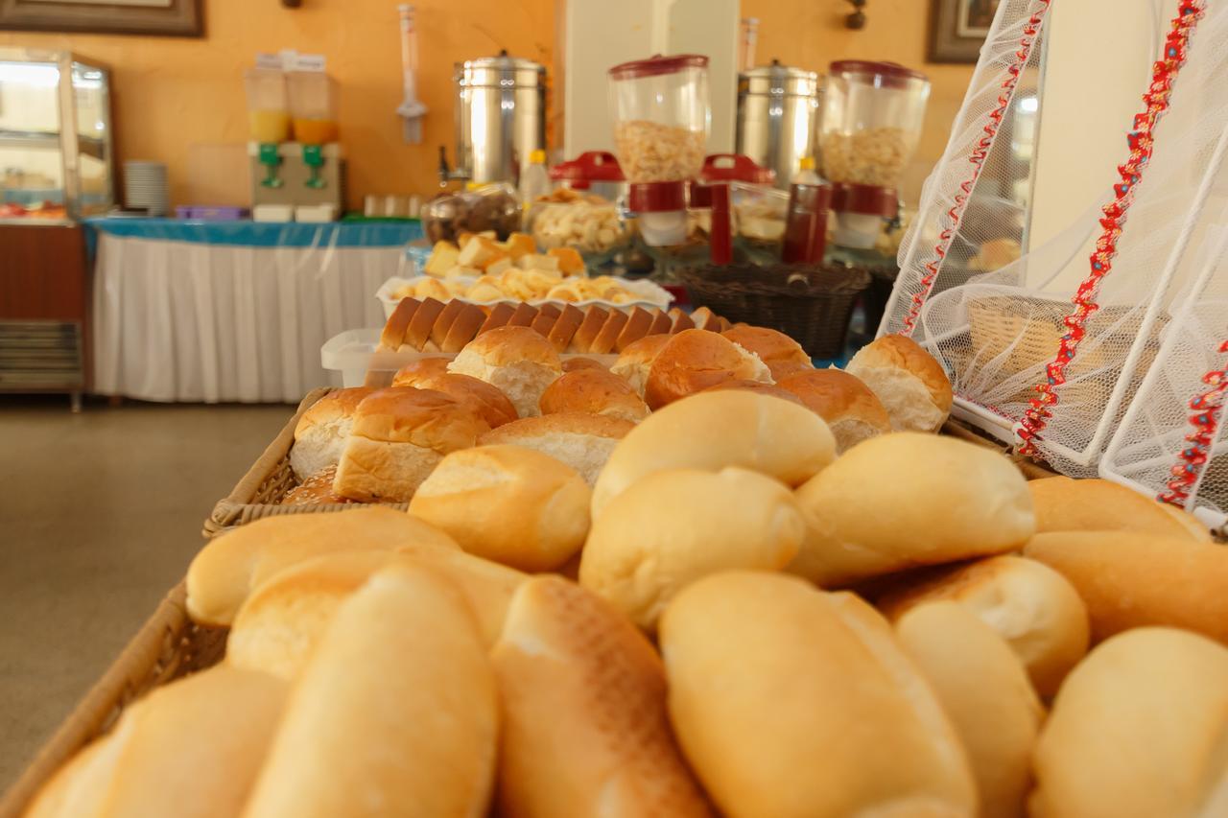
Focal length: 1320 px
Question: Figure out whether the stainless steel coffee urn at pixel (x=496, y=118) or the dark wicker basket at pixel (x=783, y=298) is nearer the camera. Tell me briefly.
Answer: I'd say the dark wicker basket.

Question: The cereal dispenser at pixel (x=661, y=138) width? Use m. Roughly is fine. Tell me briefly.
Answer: It measures about 0.2m.

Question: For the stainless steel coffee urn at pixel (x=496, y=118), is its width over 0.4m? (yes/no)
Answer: no

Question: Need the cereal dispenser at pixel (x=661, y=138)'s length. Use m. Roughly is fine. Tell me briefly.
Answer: Best guess, 0.4m.

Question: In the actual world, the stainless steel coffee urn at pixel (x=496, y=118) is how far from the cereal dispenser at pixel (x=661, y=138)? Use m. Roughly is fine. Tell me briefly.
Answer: Around 1.2m, point to point.

